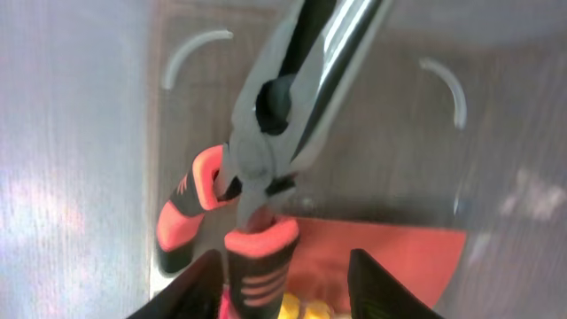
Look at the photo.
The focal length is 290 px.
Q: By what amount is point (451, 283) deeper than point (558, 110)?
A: Around 23 mm.
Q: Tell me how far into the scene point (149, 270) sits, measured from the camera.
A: Around 158 mm.
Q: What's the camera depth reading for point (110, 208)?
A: Around 147 mm.
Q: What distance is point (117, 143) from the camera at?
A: Around 140 mm.
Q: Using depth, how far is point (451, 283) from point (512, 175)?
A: Around 72 mm.
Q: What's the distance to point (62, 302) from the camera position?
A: Around 159 mm.
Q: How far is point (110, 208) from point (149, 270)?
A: Around 41 mm.
